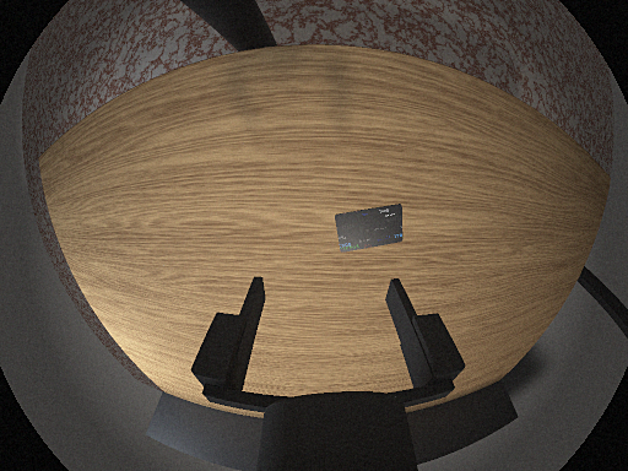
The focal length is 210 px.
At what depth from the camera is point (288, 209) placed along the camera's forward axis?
0.252m

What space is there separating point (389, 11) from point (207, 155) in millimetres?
1266

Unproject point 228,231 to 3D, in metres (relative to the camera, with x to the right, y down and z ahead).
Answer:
(-0.113, -0.006, 0.266)

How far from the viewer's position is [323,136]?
0.214 metres

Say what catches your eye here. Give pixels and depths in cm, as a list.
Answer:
- card (369, 227): 26.0 cm

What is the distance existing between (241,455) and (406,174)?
3.527 feet

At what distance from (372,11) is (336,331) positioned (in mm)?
1385

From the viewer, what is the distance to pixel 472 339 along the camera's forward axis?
39.2 cm

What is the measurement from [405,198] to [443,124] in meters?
0.108

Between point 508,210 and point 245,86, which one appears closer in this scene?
point 245,86

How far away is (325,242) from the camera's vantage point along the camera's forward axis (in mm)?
271

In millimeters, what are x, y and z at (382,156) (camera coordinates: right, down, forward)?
(78, -90, 221)

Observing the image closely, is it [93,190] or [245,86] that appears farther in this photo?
[93,190]

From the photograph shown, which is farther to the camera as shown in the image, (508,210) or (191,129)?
(508,210)

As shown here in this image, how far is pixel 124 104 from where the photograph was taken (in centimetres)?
17.7

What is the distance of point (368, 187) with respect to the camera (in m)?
0.238

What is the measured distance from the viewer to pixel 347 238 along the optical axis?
0.267 m

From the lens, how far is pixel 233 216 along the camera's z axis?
25.6cm
